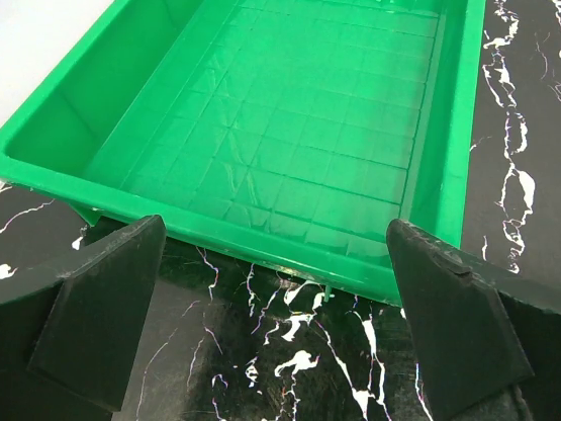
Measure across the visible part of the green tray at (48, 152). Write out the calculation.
Real span ≈ 24.7 cm
Edge pixels: (46, 78), (471, 123)
Apparent span = √((471 − 46)² + (123 − 78)²) = 427 px
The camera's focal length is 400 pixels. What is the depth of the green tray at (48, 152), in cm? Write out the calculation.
Depth = focal length × real span / apparent span = 400 × 24.7 / 427 = 23.1 cm
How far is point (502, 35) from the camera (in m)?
0.325
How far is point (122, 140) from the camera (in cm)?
28.6
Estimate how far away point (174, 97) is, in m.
0.306
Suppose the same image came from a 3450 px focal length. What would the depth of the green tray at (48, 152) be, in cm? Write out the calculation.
Depth = focal length × real span / apparent span = 3450 × 24.7 / 427 = 199.6 cm
